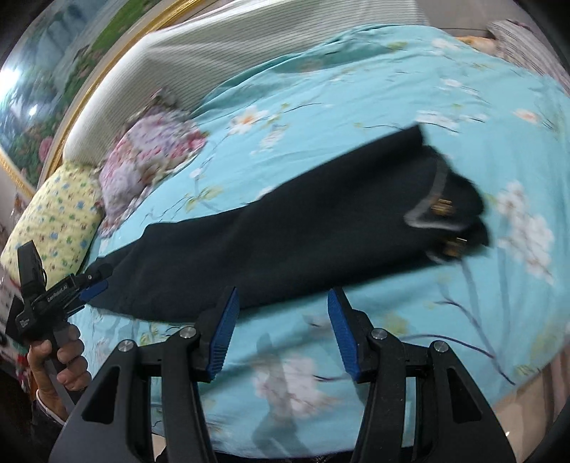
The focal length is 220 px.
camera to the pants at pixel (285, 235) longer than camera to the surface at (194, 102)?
No.
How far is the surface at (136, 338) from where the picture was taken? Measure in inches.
About 9.2 in.
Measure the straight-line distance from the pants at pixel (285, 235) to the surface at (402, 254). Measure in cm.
About 10.2 cm.
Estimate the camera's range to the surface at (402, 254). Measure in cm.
About 12.4 cm.
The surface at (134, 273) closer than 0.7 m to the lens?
Yes.
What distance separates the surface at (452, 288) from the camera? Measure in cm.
About 10.2 cm.
